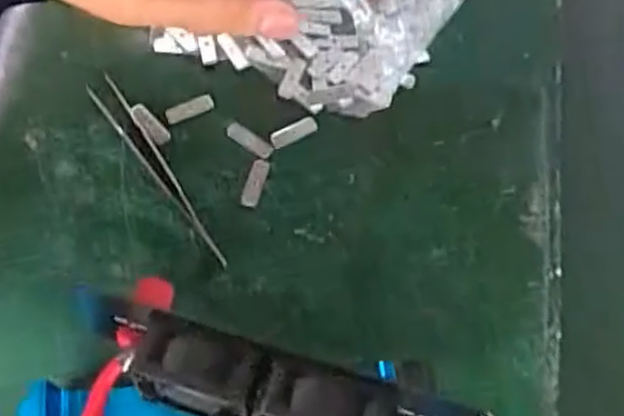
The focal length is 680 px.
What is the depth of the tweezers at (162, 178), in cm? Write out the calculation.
Edge pixels: (88, 86), (227, 268)
True span parallel to the image plane: about 11.5 cm
Span in pixels = sqrt((227 - 88)^2 + (268 - 86)^2) = 229 px
Distance = focal length * true span / span in pixels = 680 * 11.5 / 229 = 34.1 cm
